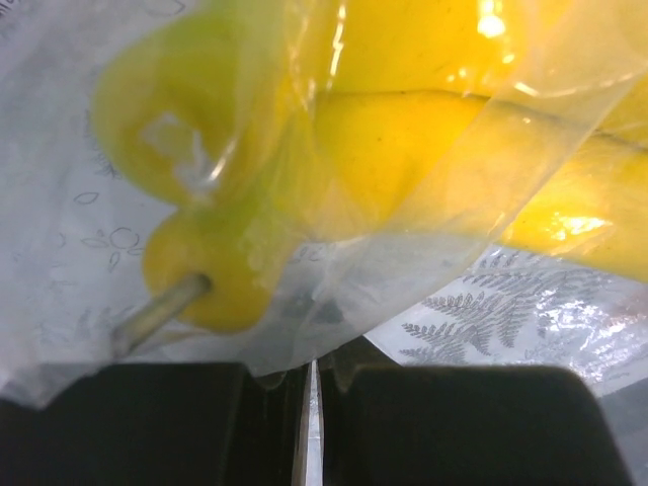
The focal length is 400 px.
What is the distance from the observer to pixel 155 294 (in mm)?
130

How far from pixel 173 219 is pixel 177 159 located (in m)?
0.02

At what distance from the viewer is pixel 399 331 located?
7.01 inches

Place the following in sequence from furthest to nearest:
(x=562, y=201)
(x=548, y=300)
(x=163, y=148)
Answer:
(x=548, y=300)
(x=562, y=201)
(x=163, y=148)

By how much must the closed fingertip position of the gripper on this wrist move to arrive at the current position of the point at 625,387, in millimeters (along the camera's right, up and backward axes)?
(230, -86, -141)

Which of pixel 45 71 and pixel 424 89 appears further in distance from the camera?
pixel 424 89

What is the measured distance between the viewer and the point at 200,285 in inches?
4.97

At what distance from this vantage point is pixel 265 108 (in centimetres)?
9.7

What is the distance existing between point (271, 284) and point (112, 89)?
0.240 ft

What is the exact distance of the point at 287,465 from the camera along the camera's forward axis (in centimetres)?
6.5

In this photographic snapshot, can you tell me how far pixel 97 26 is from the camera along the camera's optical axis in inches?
3.19

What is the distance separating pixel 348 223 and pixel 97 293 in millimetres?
84

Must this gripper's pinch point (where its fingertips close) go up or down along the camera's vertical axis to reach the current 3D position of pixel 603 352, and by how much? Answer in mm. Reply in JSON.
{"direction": "down", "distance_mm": 47}

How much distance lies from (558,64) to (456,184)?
0.04 meters

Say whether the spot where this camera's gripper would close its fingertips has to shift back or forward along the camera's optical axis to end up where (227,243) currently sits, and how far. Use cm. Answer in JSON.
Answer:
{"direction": "back", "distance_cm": 3.0}

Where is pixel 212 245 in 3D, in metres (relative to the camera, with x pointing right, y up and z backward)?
(-0.031, 0.000, -0.119)

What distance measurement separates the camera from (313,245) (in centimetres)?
13.1

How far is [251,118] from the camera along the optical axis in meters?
0.10

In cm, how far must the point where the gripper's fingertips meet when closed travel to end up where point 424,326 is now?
6.2

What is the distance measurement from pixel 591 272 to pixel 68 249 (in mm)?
209

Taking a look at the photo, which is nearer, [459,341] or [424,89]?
[424,89]

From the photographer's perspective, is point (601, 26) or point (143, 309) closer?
point (601, 26)

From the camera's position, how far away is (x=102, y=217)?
110mm

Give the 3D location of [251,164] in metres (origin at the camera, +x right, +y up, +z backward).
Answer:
(-0.017, 0.022, -0.105)

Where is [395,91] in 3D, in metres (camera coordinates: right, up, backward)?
(0.021, 0.041, -0.104)

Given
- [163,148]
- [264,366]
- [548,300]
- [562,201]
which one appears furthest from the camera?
[548,300]
